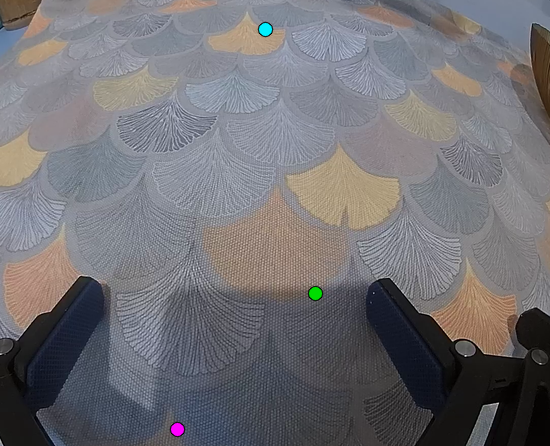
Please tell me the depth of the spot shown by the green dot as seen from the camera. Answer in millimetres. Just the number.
118

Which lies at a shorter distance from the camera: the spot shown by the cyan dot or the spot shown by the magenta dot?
spot shown by the magenta dot

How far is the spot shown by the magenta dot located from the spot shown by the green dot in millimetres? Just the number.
71

